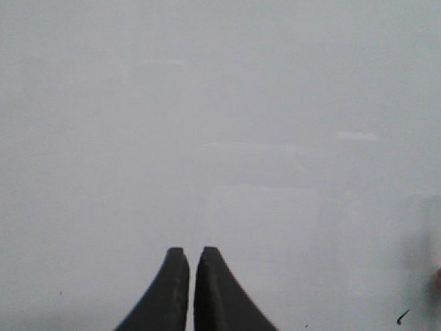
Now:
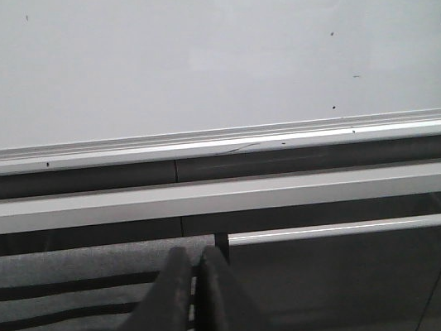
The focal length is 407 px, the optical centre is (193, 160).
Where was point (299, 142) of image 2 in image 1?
out of view
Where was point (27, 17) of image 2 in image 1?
[56, 298]
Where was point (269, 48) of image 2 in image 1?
out of view
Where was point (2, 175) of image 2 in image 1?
out of view
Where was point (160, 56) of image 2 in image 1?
out of view
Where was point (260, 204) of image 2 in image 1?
out of view
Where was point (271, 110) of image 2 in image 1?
out of view
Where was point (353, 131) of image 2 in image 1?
out of view
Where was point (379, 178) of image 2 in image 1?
out of view
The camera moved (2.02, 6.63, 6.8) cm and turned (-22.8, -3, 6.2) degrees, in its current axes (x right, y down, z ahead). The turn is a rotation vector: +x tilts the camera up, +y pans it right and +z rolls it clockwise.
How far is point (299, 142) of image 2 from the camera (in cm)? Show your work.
Match in image 1: out of view, so can't triangulate
Depth by eye ≈ 28.9 cm
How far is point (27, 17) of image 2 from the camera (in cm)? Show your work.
Match in image 1: (56, 298)
Lens distortion: small
Corrected for the turn = (56, 298) rotated by (22.8, 3, -6.2) degrees = (93, 142)
Parallax in y = 142 − 17 = 125 px
Pixels from centre = 142 − 160 = -18 px
Depth = (focal length × move down − pixels from centre × move ahead) ÷ parallax = (407 × 6.63 − (-18) × 6.8) ÷ 125 = (2698.41 − (-122.4)) ÷ 125 = 2820.81 ÷ 125 = 22.6 cm
